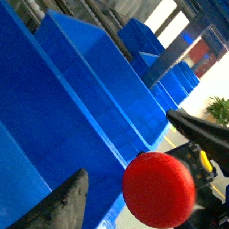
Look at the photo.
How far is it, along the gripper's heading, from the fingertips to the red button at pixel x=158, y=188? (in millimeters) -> 13 mm
